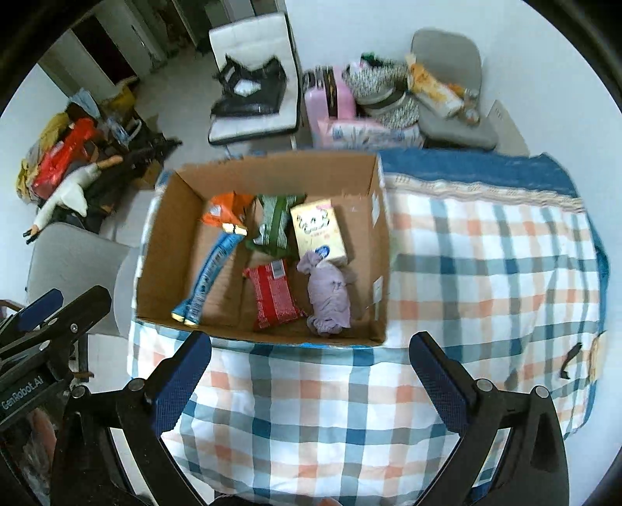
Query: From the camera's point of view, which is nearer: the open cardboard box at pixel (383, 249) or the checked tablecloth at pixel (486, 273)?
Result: the open cardboard box
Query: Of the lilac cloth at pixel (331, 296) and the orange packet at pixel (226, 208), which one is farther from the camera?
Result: the orange packet
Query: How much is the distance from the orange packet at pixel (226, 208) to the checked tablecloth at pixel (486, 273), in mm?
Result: about 444 millimeters
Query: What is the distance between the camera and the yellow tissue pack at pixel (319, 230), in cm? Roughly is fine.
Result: about 33 centimeters
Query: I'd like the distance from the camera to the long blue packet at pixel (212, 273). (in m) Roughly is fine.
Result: about 0.31 meters
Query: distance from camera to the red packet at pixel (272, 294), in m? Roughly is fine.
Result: about 0.33 meters
